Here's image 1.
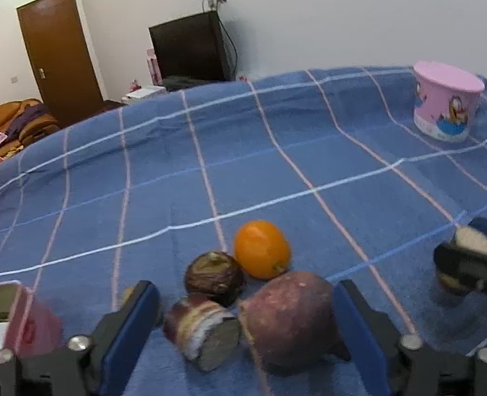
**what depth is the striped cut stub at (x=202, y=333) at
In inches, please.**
5.0in

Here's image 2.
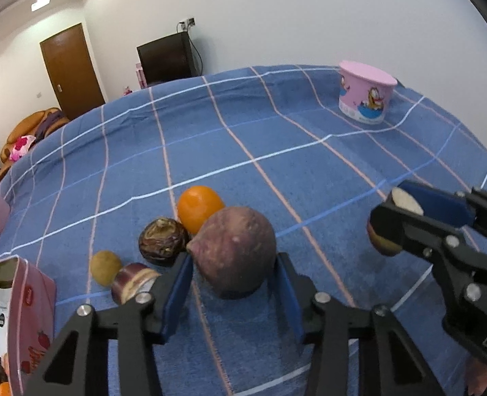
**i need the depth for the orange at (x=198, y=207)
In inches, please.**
5.5in

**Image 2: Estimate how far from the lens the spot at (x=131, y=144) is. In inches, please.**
10.4in

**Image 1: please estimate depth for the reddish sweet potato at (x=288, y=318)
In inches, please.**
4.5in

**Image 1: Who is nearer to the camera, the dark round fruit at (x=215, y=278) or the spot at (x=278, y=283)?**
The spot at (x=278, y=283)

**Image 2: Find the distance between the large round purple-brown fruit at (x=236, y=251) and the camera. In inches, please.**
3.7in

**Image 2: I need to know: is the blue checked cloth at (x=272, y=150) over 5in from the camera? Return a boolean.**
True

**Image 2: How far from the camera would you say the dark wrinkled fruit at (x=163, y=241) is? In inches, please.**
5.1in

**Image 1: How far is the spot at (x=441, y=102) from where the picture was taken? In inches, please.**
10.7in

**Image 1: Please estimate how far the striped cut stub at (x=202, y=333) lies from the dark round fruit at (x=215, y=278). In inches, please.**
1.7in

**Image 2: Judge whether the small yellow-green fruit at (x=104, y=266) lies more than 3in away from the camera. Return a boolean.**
True

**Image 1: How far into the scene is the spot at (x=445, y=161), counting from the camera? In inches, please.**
10.3in

